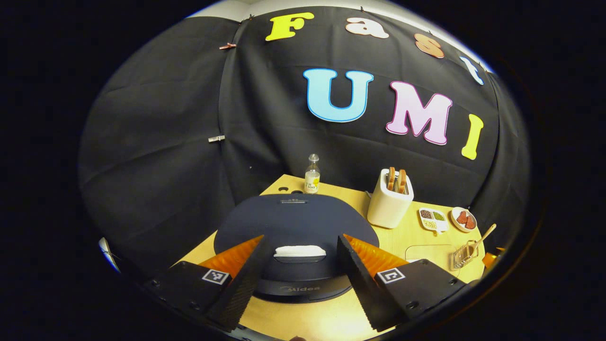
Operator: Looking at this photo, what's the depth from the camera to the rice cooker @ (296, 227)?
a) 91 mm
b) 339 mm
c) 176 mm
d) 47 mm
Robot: c) 176 mm
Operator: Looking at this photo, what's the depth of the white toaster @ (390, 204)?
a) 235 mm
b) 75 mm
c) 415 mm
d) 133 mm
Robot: c) 415 mm
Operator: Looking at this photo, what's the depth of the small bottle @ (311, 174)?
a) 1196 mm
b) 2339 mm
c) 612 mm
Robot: c) 612 mm
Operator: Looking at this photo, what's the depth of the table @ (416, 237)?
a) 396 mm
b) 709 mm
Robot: a) 396 mm
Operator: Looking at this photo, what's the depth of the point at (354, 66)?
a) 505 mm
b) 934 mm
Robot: a) 505 mm
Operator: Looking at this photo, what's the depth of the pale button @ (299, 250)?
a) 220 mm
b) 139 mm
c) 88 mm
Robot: b) 139 mm
